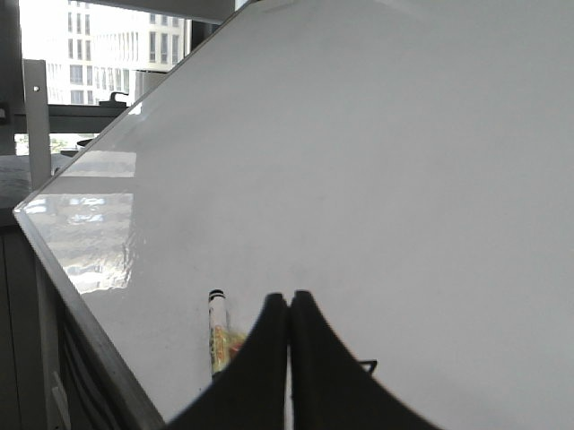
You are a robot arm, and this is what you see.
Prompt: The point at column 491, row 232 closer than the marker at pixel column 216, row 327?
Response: Yep

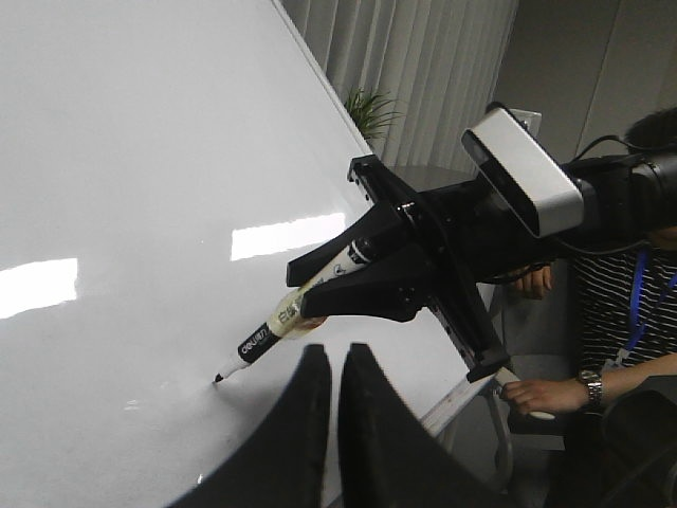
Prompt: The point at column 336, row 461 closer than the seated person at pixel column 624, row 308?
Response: Yep

